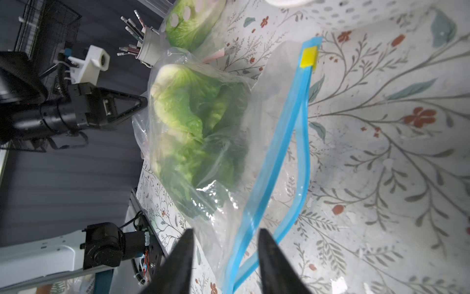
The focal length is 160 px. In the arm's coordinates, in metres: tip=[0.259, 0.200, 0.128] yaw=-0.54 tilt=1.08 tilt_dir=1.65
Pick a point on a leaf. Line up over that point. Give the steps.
Leaf: pixel (417, 88)
Going straight down, the gripper lands at: (312, 224)
Gap right in the picture ≈ 0.100 m
Gap up in the picture ≈ 0.100 m
Picture right, in the arm's axes = (cos(yaw), sin(yaw)) = (cos(-0.54), sin(-0.54)) = (0.858, -0.514)
Picture up, in the arm's axes = (-sin(yaw), cos(yaw)) = (0.514, 0.858)
Move = gap right × picture right + gap up × picture up = 0.100 × (0.858, -0.514) + 0.100 × (0.514, 0.858) = (0.137, 0.034) m
Goal = tip + move = (0.259, 0.200) + (0.137, 0.034) = (0.396, 0.234) m
Distance to move = √(0.137² + 0.034²) = 0.141 m
Lined up before the move (within 0.02 m)? 0.141 ≥ 0.02, so no
